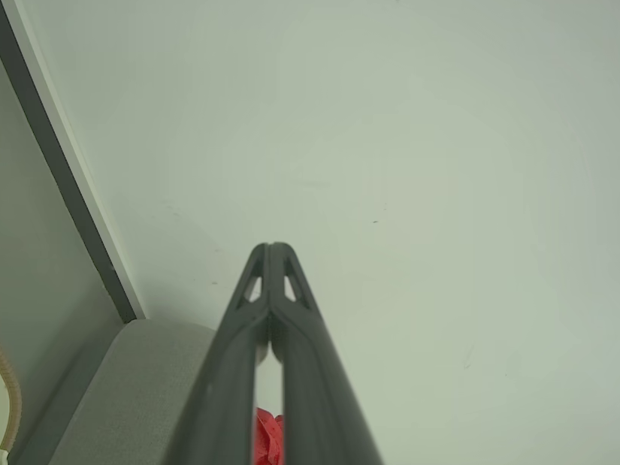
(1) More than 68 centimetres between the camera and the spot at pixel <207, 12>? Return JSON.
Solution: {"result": false}
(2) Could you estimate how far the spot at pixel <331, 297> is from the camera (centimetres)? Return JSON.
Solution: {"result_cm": 79.2}
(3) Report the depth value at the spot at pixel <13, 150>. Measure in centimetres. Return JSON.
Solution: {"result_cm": 57.8}
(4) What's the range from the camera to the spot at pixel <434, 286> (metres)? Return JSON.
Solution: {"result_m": 0.754}
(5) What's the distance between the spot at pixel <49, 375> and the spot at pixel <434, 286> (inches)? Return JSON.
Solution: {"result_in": 30.1}
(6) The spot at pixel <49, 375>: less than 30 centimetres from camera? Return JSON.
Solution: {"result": false}
